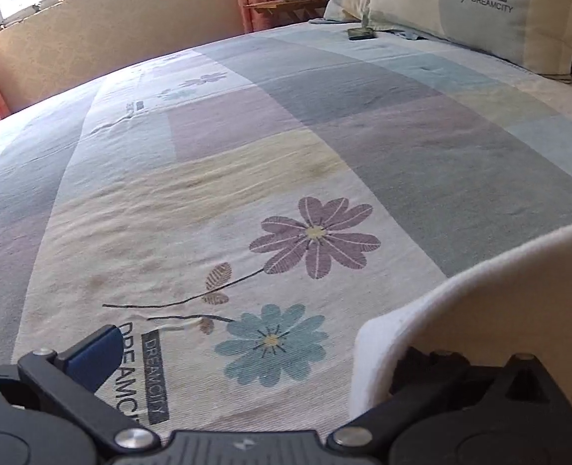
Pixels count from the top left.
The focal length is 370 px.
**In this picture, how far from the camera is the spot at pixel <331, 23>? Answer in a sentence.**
The distance between the camera and the spot at pixel <331, 23> comes out to 1299mm.

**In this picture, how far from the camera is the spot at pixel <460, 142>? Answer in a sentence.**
The distance between the camera and the spot at pixel <460, 142> comes out to 406mm.

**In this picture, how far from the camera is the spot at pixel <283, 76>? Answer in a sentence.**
The distance between the camera and the spot at pixel <283, 76> comes out to 677mm.

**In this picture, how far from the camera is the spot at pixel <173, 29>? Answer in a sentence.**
The distance between the camera and the spot at pixel <173, 29> comes out to 1988mm.

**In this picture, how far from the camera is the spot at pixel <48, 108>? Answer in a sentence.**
The distance between the camera and the spot at pixel <48, 108> comes out to 943mm.

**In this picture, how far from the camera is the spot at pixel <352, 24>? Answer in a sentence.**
The distance between the camera and the spot at pixel <352, 24> comes out to 1200mm.

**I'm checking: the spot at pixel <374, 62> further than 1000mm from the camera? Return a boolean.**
False

